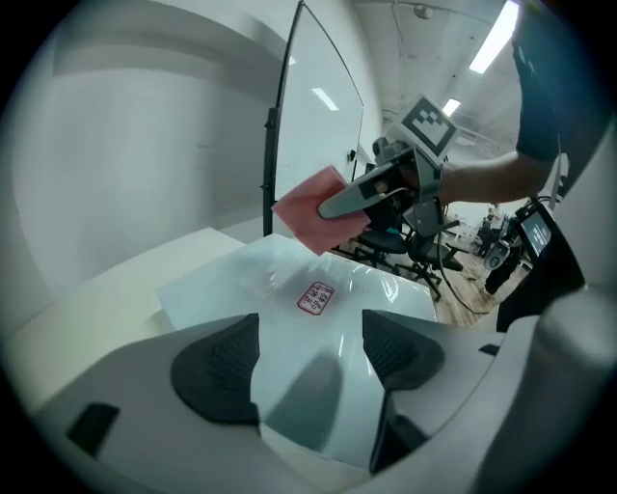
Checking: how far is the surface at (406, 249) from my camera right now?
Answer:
approximately 134.7 centimeters
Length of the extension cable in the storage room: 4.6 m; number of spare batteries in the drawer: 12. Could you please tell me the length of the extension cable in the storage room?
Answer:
4.6 m
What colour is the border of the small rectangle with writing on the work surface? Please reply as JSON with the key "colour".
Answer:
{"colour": "red"}
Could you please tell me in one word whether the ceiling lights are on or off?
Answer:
On
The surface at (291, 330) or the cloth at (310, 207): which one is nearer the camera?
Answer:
the surface at (291, 330)
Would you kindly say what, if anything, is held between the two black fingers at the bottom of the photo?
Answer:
Nothing is held between the two black fingers.
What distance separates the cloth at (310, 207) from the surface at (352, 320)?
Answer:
approximately 14.7 centimeters
